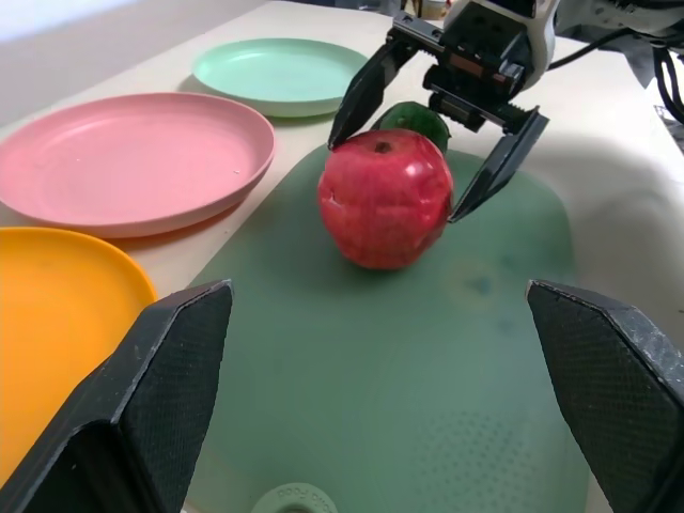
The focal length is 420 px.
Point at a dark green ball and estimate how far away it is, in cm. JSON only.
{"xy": [415, 119], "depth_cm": 27.2}
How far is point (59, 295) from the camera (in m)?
0.22
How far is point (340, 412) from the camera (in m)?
0.18
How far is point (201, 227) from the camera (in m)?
0.28
